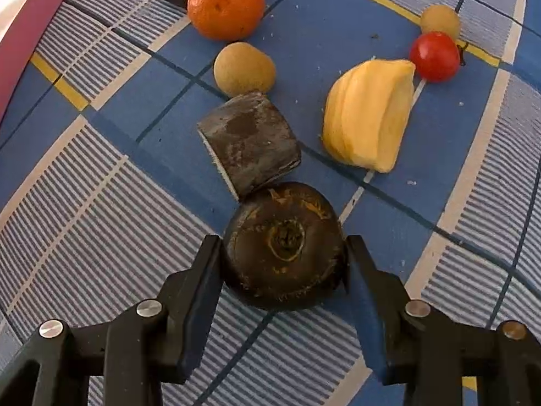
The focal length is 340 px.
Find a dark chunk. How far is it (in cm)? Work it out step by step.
Location: (249, 144)
Opposite edges: (227, 102), (273, 182)
Apparent size = sqrt((273 - 227)**2 + (182 - 102)**2) = 92 px
Real size ~ 3.3 cm
Depth = focal length * real size / apparent size = 340 * 3.3 / 92 = 12.2 cm
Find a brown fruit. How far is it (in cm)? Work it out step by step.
Location: (244, 68)
Opposite edges: (213, 72), (274, 64)
Apparent size = sqrt((274 - 213)**2 + (72 - 64)**2) = 62 px
Real size ~ 2.7 cm
Depth = focal length * real size / apparent size = 340 * 2.7 / 62 = 14.8 cm
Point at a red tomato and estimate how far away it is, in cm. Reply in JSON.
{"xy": [435, 56], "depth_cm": 14.7}
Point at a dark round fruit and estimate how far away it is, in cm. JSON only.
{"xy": [284, 237], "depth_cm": 10.7}
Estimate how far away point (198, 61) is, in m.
0.17
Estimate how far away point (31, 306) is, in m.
0.11
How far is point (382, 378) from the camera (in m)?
0.06
